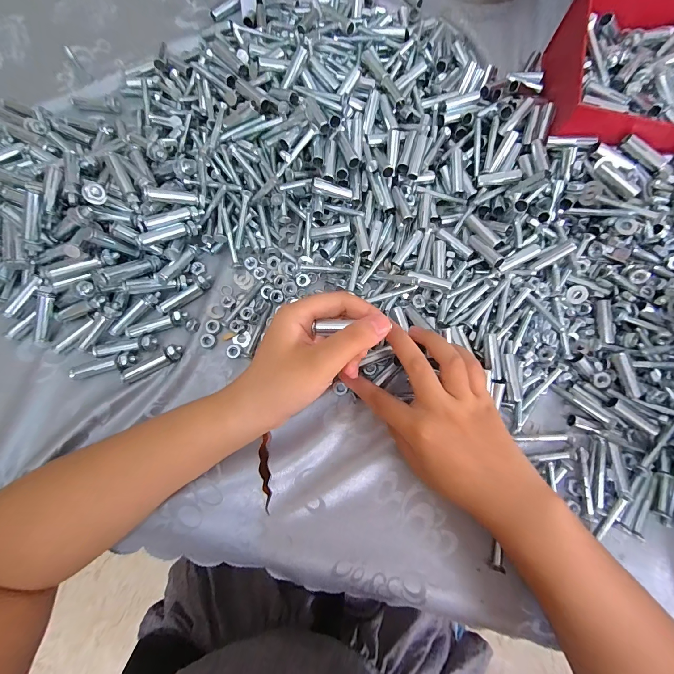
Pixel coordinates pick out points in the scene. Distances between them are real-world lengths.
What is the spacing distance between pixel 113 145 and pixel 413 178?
294 millimetres

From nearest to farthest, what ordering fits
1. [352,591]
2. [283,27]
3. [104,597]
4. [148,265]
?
[352,591], [148,265], [283,27], [104,597]

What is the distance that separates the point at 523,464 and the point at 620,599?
99 mm

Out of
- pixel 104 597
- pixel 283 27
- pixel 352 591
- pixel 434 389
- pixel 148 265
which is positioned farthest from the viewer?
pixel 104 597

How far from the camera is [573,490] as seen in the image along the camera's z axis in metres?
0.260

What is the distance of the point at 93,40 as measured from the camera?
1.261ft

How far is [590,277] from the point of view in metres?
0.293

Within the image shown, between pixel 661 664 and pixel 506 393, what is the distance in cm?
17.8

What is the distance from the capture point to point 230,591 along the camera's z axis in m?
0.366

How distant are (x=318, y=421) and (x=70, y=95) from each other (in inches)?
18.04

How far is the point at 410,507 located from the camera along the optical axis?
26.0 cm

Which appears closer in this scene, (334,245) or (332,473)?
(332,473)

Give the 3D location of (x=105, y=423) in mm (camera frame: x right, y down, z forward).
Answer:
(-198, 74, 270)

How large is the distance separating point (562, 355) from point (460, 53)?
348mm

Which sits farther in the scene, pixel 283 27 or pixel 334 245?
pixel 283 27

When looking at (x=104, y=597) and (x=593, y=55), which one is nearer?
(x=593, y=55)

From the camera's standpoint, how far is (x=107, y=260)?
272 millimetres

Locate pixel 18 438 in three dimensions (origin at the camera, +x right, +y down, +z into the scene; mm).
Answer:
(-271, 86, 268)

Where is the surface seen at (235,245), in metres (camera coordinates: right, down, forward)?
(-0.096, -0.087, 0.299)

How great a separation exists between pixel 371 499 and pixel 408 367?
0.118 m

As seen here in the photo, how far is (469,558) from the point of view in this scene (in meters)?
0.251

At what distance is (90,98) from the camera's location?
359 mm

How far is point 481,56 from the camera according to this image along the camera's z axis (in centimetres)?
37.1
